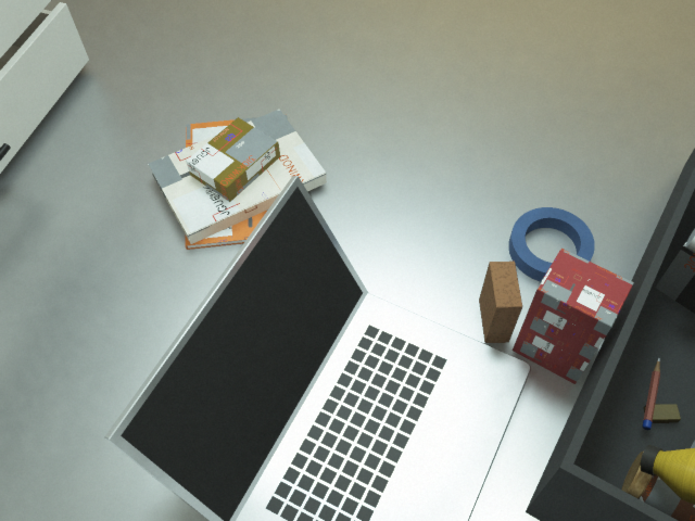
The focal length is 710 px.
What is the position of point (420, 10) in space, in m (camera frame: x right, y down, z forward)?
(0.133, -0.454, 1.293)

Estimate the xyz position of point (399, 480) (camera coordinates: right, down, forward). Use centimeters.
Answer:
(5.9, 25.3, 82.1)

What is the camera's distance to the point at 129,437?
2.202 ft

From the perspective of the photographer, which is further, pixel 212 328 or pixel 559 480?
pixel 212 328

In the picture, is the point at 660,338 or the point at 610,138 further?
the point at 610,138

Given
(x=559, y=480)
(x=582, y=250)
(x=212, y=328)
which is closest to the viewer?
(x=559, y=480)

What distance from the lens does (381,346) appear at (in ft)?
2.994

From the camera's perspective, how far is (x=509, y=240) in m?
1.003

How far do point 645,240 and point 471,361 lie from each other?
0.328 metres

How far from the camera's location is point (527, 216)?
100.8cm

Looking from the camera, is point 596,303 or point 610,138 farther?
point 610,138

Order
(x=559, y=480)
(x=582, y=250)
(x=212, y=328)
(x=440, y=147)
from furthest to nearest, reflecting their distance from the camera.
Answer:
1. (x=440, y=147)
2. (x=582, y=250)
3. (x=212, y=328)
4. (x=559, y=480)

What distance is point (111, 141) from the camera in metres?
1.130

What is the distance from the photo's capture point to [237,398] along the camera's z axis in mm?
780

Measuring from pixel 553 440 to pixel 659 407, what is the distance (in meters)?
0.135

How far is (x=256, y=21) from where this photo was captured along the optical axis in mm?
1284

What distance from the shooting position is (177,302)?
0.968 metres

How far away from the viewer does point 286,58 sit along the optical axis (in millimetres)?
1230

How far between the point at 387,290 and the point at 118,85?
59.7cm

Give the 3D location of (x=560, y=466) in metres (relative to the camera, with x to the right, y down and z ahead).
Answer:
(0.200, 0.193, 0.669)

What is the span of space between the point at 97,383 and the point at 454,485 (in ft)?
1.511

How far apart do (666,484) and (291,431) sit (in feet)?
1.377

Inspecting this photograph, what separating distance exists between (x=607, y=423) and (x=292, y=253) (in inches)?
17.04
